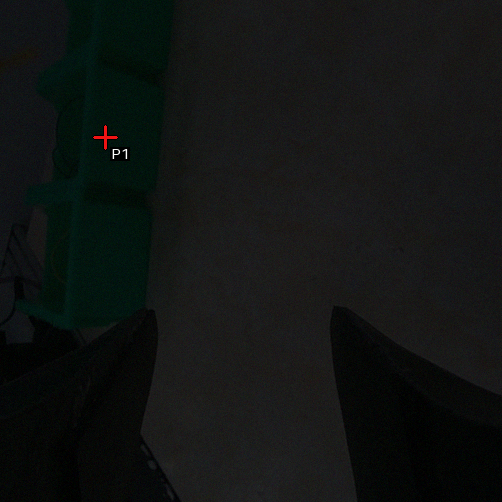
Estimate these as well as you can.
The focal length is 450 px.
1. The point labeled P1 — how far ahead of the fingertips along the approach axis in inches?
~10.0 inches
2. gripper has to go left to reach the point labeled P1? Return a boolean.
true
